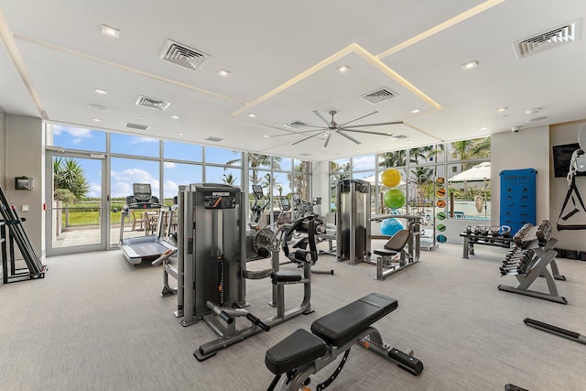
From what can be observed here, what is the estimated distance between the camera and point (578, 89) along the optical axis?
13.5ft

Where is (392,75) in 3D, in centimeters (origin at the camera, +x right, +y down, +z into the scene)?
(144, -173, 372)

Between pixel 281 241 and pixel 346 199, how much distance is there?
284cm

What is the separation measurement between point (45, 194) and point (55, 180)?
1.49 feet

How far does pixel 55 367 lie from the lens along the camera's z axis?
218 centimetres

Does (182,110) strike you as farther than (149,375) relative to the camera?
Yes

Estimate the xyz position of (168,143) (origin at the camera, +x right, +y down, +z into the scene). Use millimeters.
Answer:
(-3778, -1578, 7781)

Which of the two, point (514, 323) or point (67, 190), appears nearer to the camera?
point (514, 323)

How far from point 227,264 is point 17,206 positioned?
513 centimetres

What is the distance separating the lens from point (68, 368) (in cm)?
217

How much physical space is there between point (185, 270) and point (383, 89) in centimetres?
387

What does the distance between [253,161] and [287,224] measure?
699 centimetres

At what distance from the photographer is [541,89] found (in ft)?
13.5

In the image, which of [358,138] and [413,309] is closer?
[413,309]

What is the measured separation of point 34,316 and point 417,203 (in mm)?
9922

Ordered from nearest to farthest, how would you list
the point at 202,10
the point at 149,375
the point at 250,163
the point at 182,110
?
the point at 149,375
the point at 202,10
the point at 182,110
the point at 250,163

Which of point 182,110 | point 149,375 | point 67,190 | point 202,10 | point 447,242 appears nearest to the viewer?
point 149,375

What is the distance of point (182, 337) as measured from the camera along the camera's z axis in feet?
8.67

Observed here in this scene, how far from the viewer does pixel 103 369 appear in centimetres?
215

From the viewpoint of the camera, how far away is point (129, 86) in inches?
160

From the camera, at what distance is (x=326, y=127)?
5.66 m

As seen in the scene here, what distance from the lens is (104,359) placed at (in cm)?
228

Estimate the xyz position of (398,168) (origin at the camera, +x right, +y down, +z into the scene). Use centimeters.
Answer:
(402, -104, 977)
